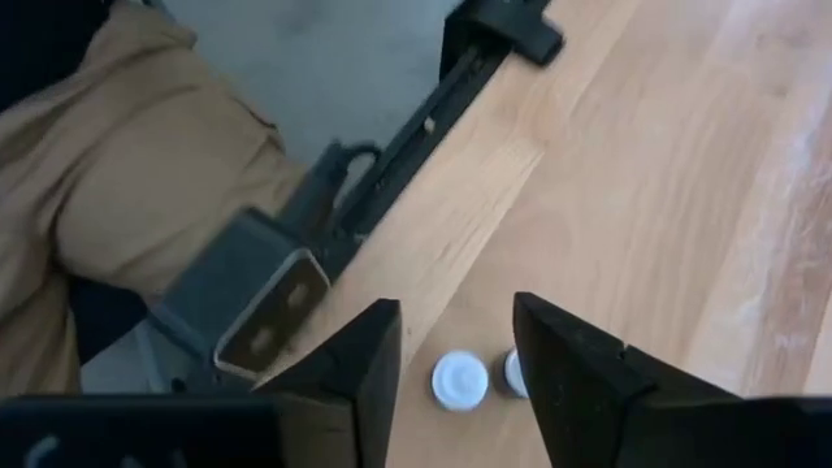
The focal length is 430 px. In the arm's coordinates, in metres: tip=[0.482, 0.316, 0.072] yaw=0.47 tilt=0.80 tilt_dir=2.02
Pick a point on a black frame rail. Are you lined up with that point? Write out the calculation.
Black frame rail: at (389, 164)
Spot straight below the gripper: (440, 354)
Error right in the picture ~ -0.023 m
Error up in the picture ~ 0.088 m
Picture right, in the arm's axes = (cos(yaw), sin(yaw)) = (cos(0.47), sin(0.47)) = (0.892, 0.453)
Picture up, in the arm's axes = (-sin(yaw), cos(yaw)) = (-0.453, 0.892)
Move = error right * picture right + error up * picture up = -0.023 * (0.892, 0.453) + 0.088 * (-0.453, 0.892) = (-0.060, 0.068) m
New position = tip + move = (0.482, 0.316) + (-0.060, 0.068) = (0.422, 0.384) m
Distance to move = sqrt((-0.060)**2 + 0.068**2) = 0.091 m
Lined up (within 0.02 m)? 0.091 >= 0.02, so no
